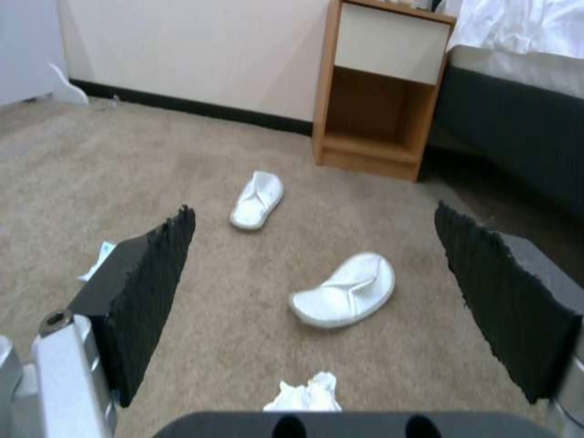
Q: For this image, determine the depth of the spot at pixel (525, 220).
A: Around 103.0cm
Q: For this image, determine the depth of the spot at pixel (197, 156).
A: Around 101.6cm
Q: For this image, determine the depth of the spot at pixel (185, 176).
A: Around 89.3cm
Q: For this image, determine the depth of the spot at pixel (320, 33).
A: Around 127.2cm
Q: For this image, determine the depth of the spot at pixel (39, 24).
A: Around 115.7cm
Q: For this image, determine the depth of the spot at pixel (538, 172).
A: Around 66.0cm
